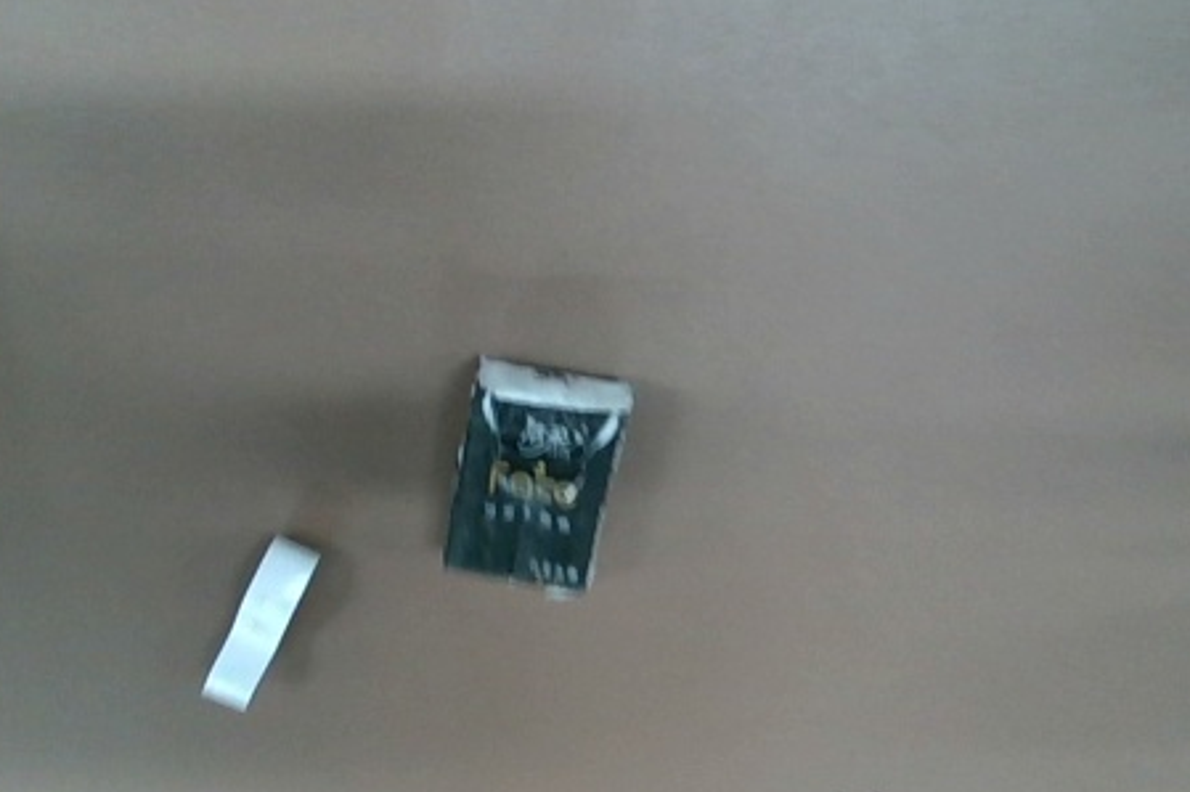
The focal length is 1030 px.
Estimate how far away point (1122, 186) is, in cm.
33.1
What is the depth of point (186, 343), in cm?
35.6
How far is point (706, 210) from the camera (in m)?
0.337
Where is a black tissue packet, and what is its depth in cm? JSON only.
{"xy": [547, 427], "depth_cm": 33.9}
